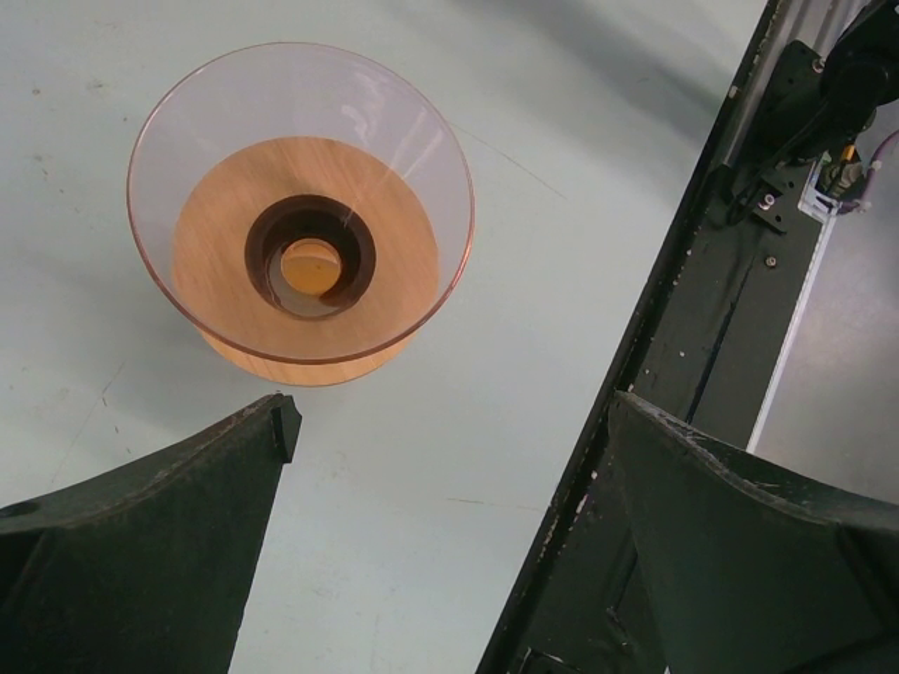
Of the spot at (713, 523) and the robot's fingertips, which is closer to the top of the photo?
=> the robot's fingertips
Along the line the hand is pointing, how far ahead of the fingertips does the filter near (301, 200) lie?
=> 13.7 cm
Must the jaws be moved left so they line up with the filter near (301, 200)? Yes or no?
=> yes
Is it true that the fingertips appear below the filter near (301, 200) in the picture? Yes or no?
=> yes
